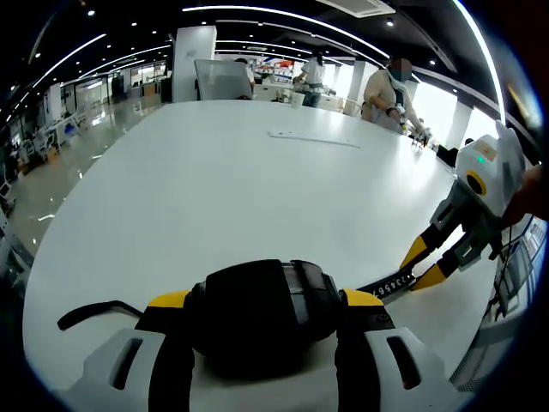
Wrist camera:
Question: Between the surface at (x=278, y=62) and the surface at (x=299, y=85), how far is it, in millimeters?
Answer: ~3379 millimeters

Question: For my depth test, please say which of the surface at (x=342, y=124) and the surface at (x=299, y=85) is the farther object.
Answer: the surface at (x=299, y=85)

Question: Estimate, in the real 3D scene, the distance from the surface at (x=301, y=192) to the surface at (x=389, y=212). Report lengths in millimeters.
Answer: ~169 millimeters

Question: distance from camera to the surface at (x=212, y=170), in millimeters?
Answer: ~289 millimeters

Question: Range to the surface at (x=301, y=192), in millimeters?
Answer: ~274 millimeters

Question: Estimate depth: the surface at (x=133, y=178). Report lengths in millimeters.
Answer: ~244 millimeters

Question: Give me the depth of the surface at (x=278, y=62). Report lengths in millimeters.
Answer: ~4175 millimeters

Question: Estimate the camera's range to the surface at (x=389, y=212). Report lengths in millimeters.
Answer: ~275 millimeters

